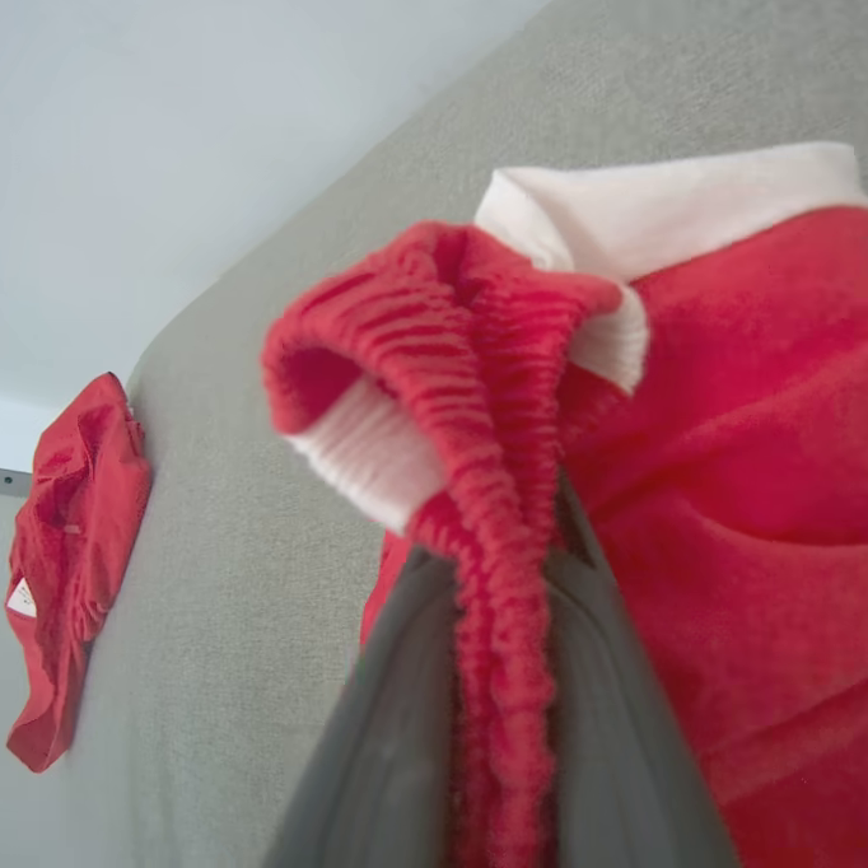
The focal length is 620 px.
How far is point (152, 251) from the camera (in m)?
0.684
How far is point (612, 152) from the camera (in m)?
0.224
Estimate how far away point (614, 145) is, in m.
0.225
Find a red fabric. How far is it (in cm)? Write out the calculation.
Location: (78, 519)
Endpoints: (11, 751), (118, 382)
Size in the image = √((118 - 11)² + (751 - 382)²) = 384 px
Actual size ≈ 31.4 cm
Depth = focal length × actual size / size in the image = 620 × 31.4 / 384 = 50.7 cm
